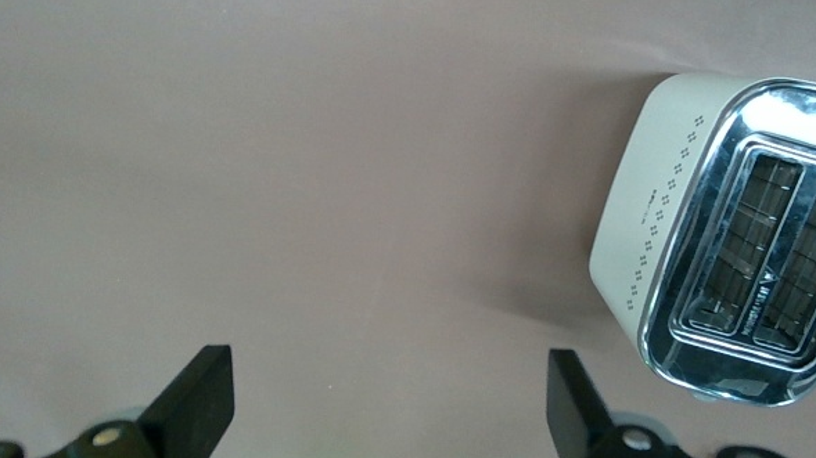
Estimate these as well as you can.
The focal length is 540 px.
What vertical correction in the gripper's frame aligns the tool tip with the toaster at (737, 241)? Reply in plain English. Shift 0.030 meters down.
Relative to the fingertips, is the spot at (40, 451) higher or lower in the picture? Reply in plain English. In the picture, the spot at (40, 451) appears lower than the fingertips.
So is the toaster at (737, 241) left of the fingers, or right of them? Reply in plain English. Right, that's it.
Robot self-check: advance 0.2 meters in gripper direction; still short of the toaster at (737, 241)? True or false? True.
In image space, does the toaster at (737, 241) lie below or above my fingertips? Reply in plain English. The toaster at (737, 241) appears above the fingertips in the photo.
